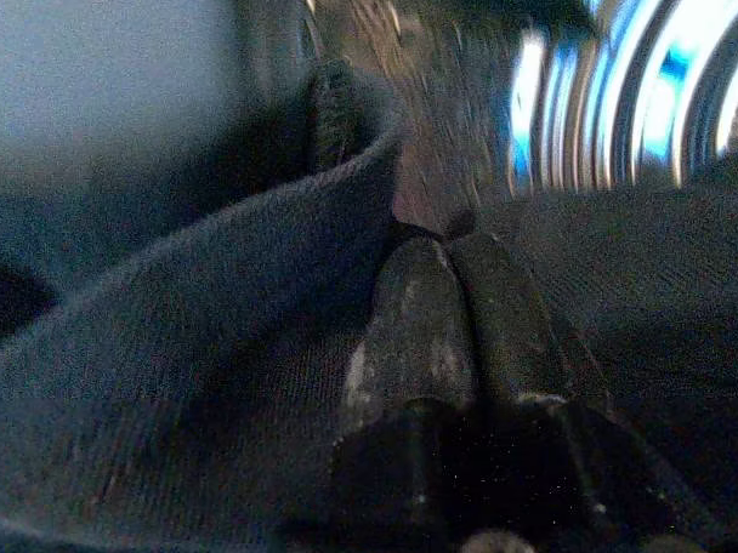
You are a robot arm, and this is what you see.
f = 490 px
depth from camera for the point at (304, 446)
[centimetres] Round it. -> Its depth is about 7 cm.
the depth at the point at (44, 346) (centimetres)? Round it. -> It's 6 cm away.
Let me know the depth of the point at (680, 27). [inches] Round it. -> Around 17 in.
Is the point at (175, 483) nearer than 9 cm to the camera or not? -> yep
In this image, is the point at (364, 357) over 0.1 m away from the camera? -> nope
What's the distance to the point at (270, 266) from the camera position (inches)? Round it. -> Around 3 in.
